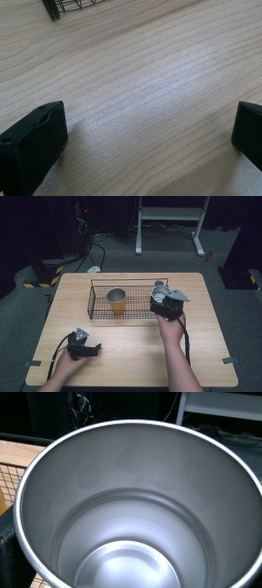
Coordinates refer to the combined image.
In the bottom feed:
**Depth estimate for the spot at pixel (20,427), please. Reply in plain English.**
Relative to the camera, the spot at pixel (20,427) sits at a depth of 1514 mm.

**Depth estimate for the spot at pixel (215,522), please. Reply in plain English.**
Relative to the camera, the spot at pixel (215,522) sits at a depth of 92 mm.

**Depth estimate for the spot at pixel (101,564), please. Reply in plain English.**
Relative to the camera, the spot at pixel (101,564) sits at a depth of 114 mm.

